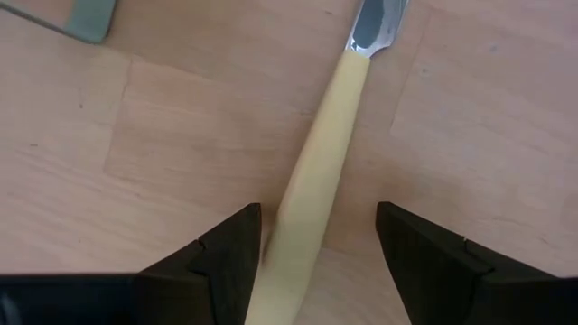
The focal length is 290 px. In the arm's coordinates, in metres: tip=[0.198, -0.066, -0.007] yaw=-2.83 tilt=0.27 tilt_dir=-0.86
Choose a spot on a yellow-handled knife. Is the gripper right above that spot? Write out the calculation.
Yellow-handled knife: at (312, 199)
Going straight down, the gripper lands at: (318, 214)
Offset right in the image ≈ -0.002 m
Offset up in the image ≈ 0.008 m
Image right, in the arm's axes = (cos(yaw), sin(yaw)) = (cos(-2.83), sin(-2.83)) = (-0.952, -0.307)
Image up, in the arm's axes = (-sin(yaw), cos(yaw)) = (0.307, -0.952)
Move = offset right × image right + offset up × image up = -0.002 × (-0.952, -0.307) + 0.008 × (0.307, -0.952) = (0.004, -0.007) m
Target = tip + move = (0.198, -0.066) + (0.004, -0.007) = (0.202, -0.073) m
Length of the move = √(0.004² + (-0.007)²) = 0.008 m
Lined up (within 0.02 m)? 0.008 < 0.02, so yes
